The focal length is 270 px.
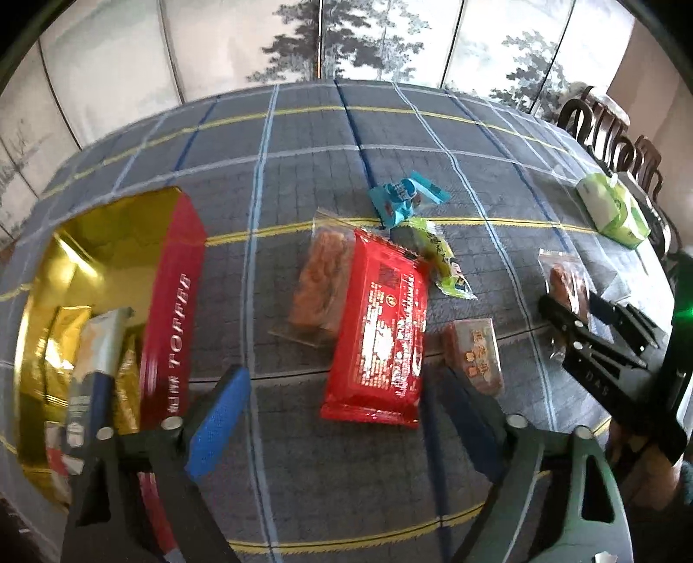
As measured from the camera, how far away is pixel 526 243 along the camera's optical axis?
21.0 cm

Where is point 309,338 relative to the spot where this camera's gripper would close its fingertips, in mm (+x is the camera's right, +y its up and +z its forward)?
(-22, 8, 28)

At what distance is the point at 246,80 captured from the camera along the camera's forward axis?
2.050 ft

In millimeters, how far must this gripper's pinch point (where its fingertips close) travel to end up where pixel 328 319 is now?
28

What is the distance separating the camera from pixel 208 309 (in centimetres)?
16.3

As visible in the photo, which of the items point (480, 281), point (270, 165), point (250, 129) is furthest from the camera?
point (250, 129)

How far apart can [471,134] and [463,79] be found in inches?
32.32

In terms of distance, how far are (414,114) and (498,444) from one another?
1.279 ft

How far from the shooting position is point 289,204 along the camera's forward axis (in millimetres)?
207

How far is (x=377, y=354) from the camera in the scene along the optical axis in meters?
0.132

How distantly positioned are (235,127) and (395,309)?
304mm

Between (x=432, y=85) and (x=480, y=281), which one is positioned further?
(x=432, y=85)

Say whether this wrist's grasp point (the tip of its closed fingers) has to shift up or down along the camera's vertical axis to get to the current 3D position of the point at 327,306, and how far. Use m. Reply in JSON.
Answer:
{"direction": "up", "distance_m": 0.028}

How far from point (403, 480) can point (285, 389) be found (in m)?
0.088

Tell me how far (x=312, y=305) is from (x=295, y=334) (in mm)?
24

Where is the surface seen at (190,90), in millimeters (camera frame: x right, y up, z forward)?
(-533, 703, 595)

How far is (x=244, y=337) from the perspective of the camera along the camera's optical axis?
0.157 meters

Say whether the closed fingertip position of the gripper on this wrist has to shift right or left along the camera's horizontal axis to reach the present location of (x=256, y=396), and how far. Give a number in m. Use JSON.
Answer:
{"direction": "left", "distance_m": 0.052}

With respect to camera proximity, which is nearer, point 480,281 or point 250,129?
point 480,281

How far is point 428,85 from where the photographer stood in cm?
76.2

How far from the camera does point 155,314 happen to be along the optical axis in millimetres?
111

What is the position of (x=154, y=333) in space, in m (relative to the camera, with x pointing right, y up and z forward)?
(-0.097, -0.020, 0.109)

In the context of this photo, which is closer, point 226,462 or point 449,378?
point 449,378

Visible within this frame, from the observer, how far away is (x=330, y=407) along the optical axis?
115mm

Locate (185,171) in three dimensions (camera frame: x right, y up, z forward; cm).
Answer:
(-17.4, 13.4, 22.9)

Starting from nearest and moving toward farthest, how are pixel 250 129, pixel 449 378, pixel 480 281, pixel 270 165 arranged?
pixel 449 378
pixel 480 281
pixel 270 165
pixel 250 129

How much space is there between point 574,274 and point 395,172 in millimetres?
194
